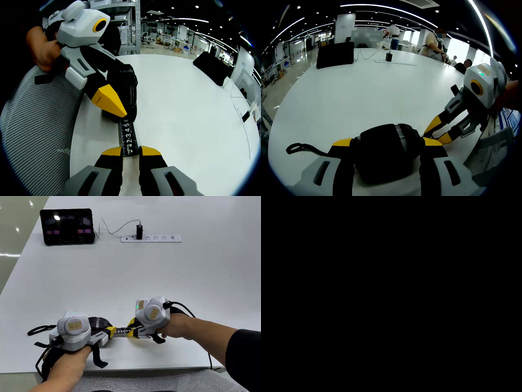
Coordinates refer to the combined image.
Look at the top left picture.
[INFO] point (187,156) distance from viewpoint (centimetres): 10.7
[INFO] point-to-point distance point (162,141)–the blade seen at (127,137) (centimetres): 6.3
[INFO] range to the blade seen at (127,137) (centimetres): 11.9
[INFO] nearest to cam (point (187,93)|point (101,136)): point (101,136)
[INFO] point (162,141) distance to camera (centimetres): 13.2
